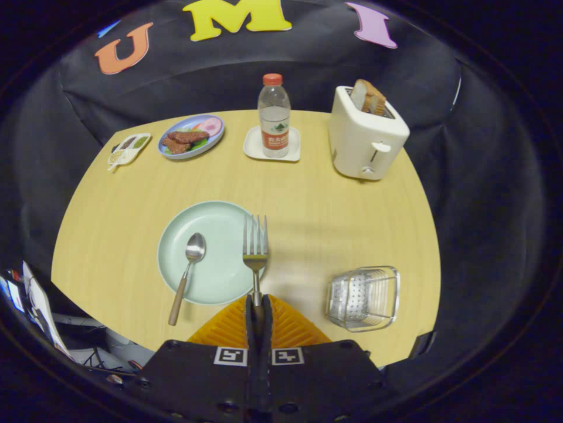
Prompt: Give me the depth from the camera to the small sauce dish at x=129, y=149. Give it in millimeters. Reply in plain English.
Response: The small sauce dish at x=129, y=149 has a depth from the camera of 443 mm.

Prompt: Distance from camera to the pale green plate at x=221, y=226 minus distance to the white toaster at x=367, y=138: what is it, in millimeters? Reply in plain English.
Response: From the camera, the pale green plate at x=221, y=226 is more distant than the white toaster at x=367, y=138 by 52 mm.

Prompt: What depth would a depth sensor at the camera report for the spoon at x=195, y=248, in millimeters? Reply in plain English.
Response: The distance between the lens and the spoon at x=195, y=248 is 307 mm.

